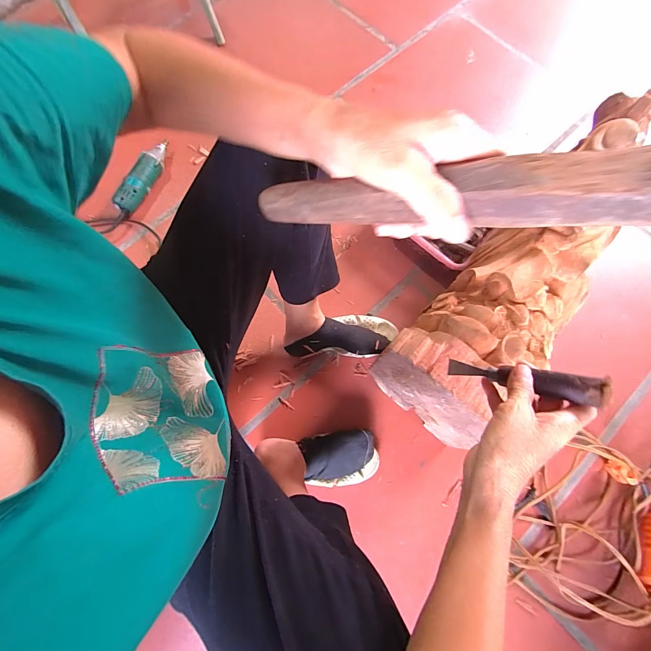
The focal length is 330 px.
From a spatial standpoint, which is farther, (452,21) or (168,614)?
(452,21)

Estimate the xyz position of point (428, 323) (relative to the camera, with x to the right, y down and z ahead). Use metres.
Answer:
(0.155, -0.004, 0.493)

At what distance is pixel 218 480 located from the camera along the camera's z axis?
27.4 centimetres

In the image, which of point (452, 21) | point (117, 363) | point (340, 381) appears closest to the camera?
point (117, 363)

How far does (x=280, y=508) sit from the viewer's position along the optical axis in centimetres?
36.2

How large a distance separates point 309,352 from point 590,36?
1.49 m

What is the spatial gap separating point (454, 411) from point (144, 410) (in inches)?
14.77

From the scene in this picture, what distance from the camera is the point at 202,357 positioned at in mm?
339

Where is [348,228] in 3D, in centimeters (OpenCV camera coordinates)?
(5.6, -23.3, 78.0)

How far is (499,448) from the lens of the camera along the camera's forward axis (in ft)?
0.89

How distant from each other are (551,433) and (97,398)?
362 millimetres

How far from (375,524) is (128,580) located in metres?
0.55

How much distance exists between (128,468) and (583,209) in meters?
0.32

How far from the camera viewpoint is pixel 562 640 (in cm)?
56.2

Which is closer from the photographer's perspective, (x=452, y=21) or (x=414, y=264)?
(x=414, y=264)

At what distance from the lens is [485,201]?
198 millimetres

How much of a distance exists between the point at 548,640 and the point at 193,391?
74.4 centimetres

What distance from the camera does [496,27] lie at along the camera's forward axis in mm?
1020

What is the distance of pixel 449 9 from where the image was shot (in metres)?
1.02

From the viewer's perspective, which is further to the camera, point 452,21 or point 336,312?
point 452,21

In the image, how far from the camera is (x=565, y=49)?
1.04 meters

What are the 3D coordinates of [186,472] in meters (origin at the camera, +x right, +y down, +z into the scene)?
(-0.103, 0.109, 0.242)

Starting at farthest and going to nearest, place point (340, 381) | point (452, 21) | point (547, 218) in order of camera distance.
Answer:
point (452, 21) > point (340, 381) > point (547, 218)
